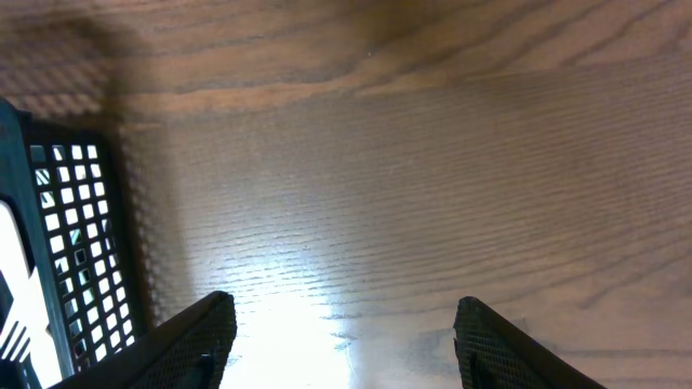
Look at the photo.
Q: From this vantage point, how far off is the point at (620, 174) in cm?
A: 24.8 centimetres
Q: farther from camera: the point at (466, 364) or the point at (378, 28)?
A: the point at (378, 28)
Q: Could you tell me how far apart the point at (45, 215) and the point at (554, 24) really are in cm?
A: 32.7 centimetres
